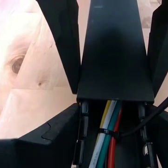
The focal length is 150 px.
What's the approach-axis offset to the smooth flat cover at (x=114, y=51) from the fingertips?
2.7 cm.

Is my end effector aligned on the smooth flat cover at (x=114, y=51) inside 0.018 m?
No.

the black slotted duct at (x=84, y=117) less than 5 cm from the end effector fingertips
Yes.

